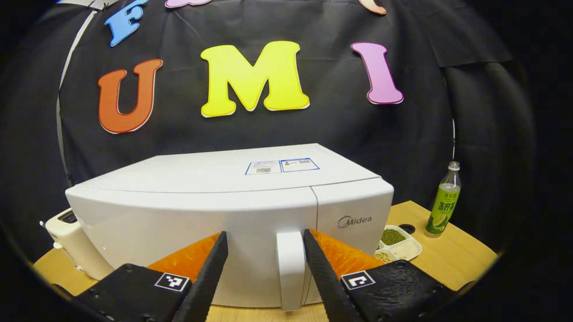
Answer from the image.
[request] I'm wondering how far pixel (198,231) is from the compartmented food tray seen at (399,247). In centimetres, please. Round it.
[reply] 39
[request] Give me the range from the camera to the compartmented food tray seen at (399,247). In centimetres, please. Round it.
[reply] 31
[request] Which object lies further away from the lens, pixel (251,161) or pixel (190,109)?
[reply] pixel (190,109)
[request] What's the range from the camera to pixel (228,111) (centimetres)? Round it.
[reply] 53
